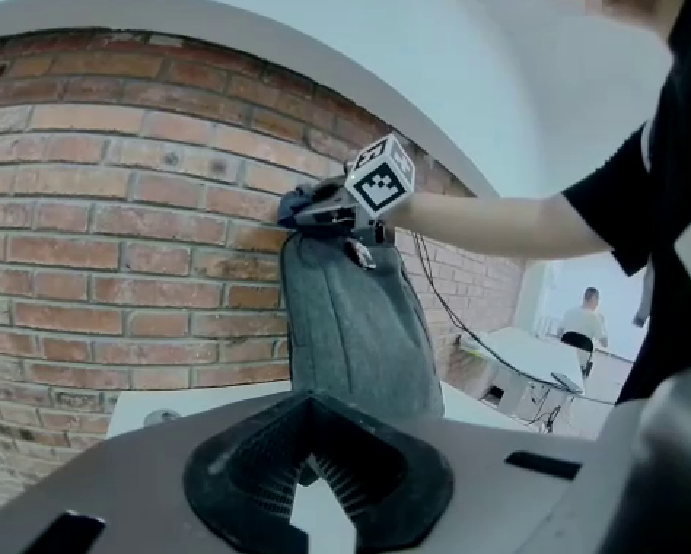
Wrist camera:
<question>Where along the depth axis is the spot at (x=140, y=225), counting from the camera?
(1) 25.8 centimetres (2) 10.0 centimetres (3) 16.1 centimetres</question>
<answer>(1)</answer>
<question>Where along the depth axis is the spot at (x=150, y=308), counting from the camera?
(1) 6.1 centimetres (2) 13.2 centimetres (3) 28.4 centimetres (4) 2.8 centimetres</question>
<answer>(3)</answer>
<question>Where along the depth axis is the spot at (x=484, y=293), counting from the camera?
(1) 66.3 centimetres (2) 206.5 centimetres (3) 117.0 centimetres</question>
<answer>(3)</answer>
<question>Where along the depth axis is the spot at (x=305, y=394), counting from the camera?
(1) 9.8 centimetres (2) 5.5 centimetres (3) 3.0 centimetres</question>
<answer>(1)</answer>
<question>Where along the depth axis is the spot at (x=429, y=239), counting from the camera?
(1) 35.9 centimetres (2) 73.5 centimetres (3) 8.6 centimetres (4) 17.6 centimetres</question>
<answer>(2)</answer>
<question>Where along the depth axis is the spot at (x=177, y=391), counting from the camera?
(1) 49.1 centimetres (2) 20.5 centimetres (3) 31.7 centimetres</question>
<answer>(3)</answer>
